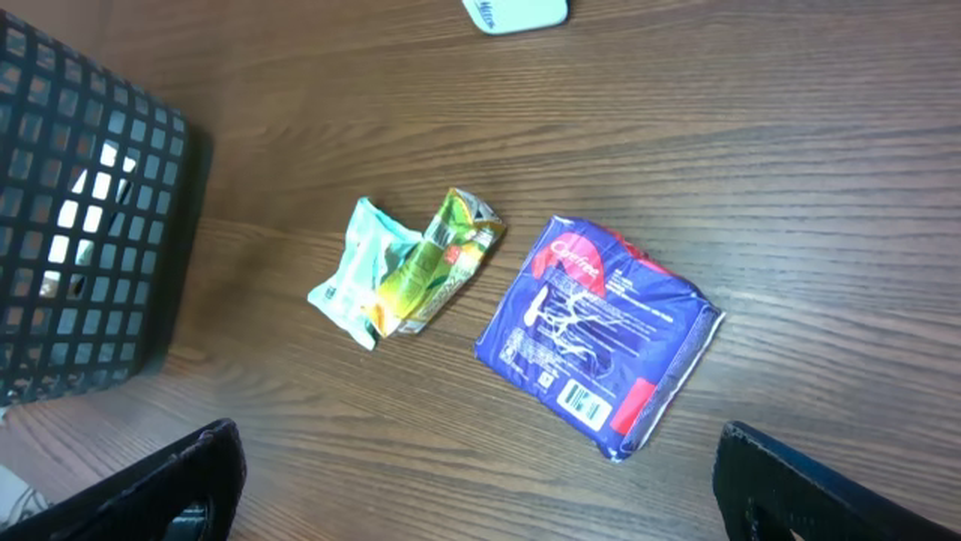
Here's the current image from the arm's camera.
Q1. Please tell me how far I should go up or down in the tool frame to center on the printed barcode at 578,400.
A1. Down by 13.9 cm

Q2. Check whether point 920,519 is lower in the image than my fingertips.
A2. Yes

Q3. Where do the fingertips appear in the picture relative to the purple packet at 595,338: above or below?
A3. Below

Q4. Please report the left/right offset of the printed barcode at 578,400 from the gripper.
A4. Right by 6.6 cm

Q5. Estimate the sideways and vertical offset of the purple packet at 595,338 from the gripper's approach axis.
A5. Right by 7.7 cm / down by 10.3 cm

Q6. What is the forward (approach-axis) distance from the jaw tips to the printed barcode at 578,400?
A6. 18.1 cm

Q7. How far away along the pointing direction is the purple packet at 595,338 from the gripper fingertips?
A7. 19.9 cm

